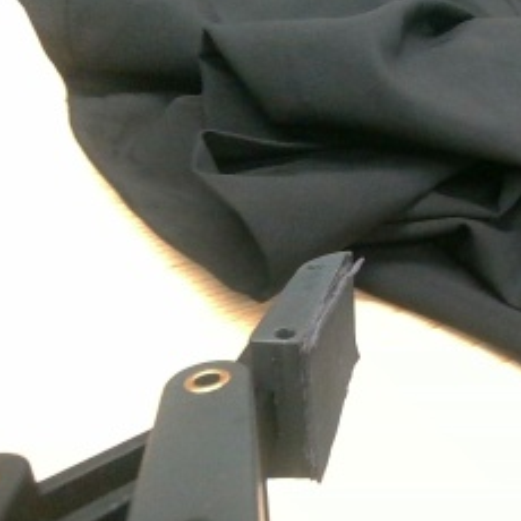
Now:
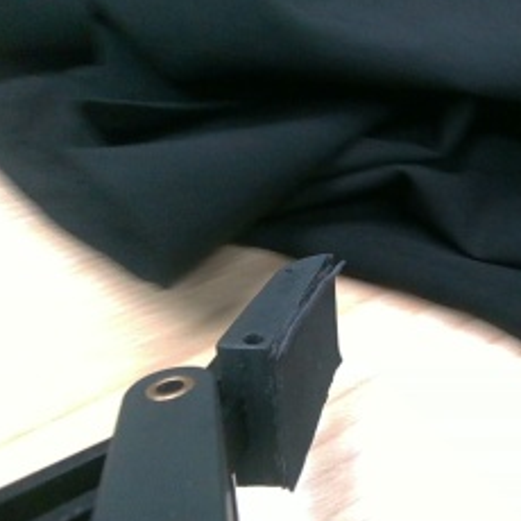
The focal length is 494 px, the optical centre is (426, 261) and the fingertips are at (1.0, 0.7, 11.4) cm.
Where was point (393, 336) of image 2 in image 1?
[443, 365]
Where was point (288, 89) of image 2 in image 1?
[374, 142]
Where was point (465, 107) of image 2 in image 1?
out of view
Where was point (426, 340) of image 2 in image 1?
[467, 370]
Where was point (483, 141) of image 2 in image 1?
out of view
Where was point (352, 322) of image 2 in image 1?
[408, 349]
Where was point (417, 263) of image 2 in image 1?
[468, 305]
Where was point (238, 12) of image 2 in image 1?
[344, 74]
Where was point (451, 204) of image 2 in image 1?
[499, 257]
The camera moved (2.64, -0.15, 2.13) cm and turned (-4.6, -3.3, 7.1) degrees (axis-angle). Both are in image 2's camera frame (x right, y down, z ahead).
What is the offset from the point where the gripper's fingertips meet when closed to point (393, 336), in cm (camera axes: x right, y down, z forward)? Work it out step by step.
Same point in image 1: (443, 365)
Lens distortion: small
Without the rotation = (443, 365) rotated by (4.6, 3.3, -7.1) degrees = (481, 320)
Disparity in x = 481 − 393 = 88 px
Pixels from centre = 481 − 426 = 55 px
Depth = (focal length × move right − pixels from centre × move ahead) / disparity = (494 × 2.64 − 55 × 2.13) / 88 = (1304.16 − 117.15) / 88 = 1187.01 / 88 = 13.5 cm
Right of the camera = (x − centre x) × depth / focal length = (393 − 426) × 13.5 / 494 = -0.9 cm
Down from the camera = (y − centre y) × depth / focal length = (336 − 261) × 13.5 / 494 = 2.0 cm
From the fingertips = (right, down, depth) − fingertips = (-0.9, 2.0, 13.5) − (1.0, 0.7, 11.4) = (-1.9, 1.3, 2.1) cm
Between the fingers? no
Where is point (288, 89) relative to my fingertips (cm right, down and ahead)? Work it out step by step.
Same point in image 1: (374, 142)
Lens distortion: small
Without the rotation = (374, 142) rotated by (4.6, 3.3, -7.1) degrees = (385, 106)
Disparity in x = 385 − 288 = 97 px
Pixels from centre = 385 − 426 = -41 px
Depth = (focal length × move right − pixels from centre × move ahead) / disparity = (494 × 2.64 − (-41) × 2.13) / 97 = (1304.16 − (-87.33)) / 97 = 1391.49 / 97 = 14.3 cm
Right of the camera = (x − centre x) × depth / focal length = (288 − 426) × 14.3 / 494 = -4.0 cm
Down from the camera = (y − centre y) × depth / focal length = (89 − 261) × 14.3 / 494 = -5.0 cm
From the fingertips = (right, down, depth) − fingertips = (-4.0, -5.0, 14.3) − (1.0, 0.7, 11.4) = (-5.0, -5.7, 2.9) cm
Between the fingers? no
